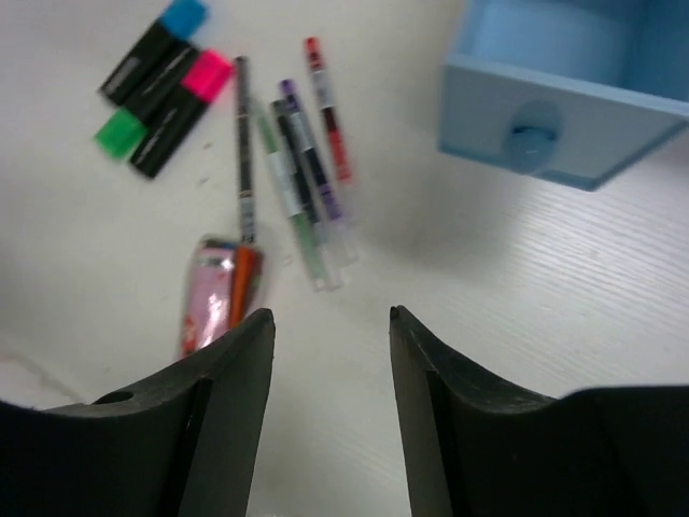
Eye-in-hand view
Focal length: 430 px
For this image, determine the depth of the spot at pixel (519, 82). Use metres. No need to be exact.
around 0.13 metres
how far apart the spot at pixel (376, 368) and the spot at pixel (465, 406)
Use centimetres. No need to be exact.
around 22 centimetres
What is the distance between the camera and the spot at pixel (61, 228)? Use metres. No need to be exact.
around 0.33 metres
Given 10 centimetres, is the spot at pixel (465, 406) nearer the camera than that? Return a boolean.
true
